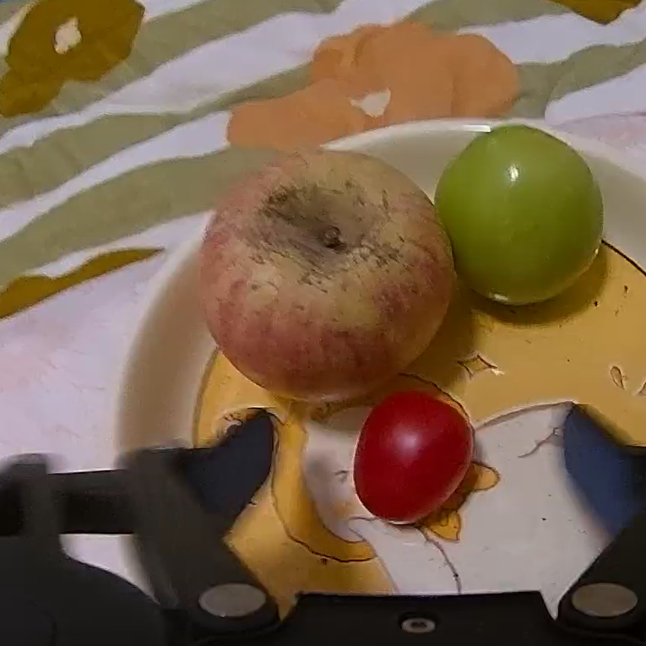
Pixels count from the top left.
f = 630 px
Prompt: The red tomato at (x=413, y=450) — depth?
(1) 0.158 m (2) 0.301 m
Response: (1) 0.158 m

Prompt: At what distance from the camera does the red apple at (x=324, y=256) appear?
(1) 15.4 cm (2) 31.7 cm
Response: (1) 15.4 cm

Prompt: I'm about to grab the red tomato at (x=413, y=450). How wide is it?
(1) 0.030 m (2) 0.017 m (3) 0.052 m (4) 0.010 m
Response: (1) 0.030 m

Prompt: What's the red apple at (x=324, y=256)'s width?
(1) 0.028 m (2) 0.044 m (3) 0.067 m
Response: (3) 0.067 m

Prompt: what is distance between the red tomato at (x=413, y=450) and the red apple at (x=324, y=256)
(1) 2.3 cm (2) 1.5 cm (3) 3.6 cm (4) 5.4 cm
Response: (4) 5.4 cm

